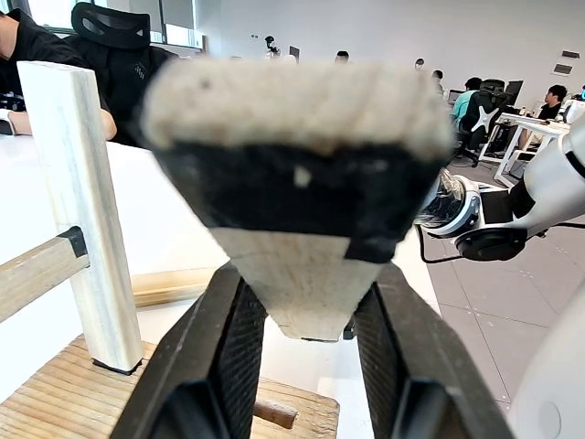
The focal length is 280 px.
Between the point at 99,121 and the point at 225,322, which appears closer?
the point at 225,322

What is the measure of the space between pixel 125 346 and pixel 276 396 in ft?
0.419

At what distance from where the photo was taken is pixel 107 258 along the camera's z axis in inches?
7.41

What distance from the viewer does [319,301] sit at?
0.236ft

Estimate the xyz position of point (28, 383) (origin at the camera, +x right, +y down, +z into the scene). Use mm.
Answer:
(-210, 114, 210)

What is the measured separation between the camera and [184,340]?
0.058m

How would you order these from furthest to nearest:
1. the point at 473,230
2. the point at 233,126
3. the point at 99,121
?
1. the point at 473,230
2. the point at 99,121
3. the point at 233,126

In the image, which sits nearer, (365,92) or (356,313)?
(365,92)

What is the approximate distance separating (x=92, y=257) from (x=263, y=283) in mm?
178

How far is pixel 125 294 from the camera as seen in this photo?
8.29 inches

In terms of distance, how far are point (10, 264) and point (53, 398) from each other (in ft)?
0.403

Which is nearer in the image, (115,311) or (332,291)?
(332,291)

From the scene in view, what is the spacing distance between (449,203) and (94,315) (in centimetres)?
36.4

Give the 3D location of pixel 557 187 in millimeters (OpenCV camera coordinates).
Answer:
(262, -51, 281)

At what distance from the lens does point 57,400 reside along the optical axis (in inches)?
8.00

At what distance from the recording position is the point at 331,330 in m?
0.099

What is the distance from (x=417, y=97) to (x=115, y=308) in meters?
0.238

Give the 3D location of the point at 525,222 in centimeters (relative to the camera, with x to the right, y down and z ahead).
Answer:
(26.0, -1.6, 32.1)

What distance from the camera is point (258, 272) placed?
61mm

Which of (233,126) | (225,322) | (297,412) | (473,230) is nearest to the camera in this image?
(233,126)

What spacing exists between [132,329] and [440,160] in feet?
0.845

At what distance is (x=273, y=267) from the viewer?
58 millimetres

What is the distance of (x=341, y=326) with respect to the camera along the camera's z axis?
9.3cm
